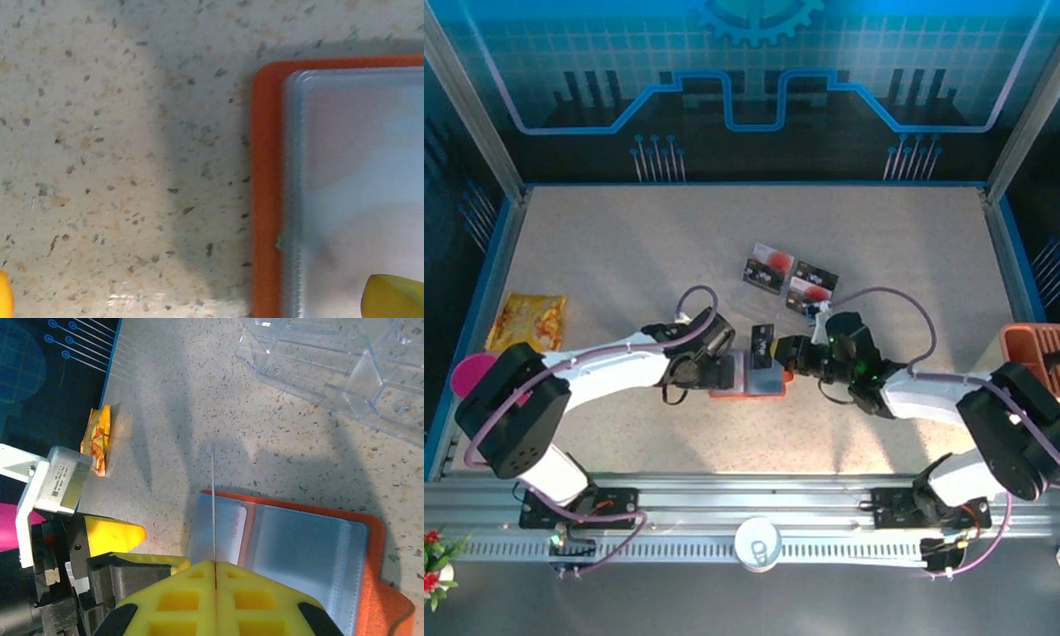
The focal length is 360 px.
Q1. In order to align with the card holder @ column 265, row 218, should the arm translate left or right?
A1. right

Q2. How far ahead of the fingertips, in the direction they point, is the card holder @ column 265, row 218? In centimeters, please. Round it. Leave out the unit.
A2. 2

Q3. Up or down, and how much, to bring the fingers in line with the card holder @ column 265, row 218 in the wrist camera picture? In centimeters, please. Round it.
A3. 1 up

